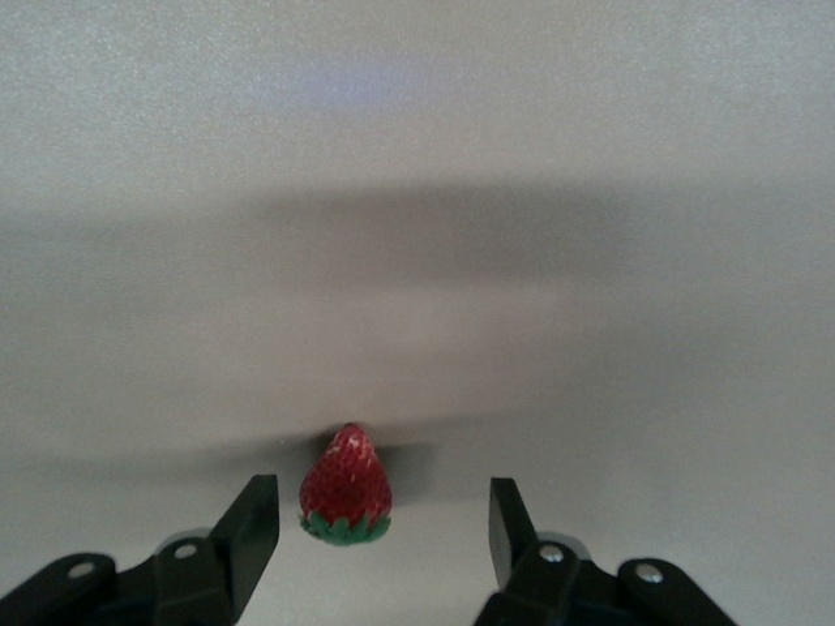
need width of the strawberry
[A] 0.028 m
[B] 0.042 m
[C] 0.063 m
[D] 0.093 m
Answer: [A] 0.028 m
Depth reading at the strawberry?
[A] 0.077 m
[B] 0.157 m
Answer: [B] 0.157 m
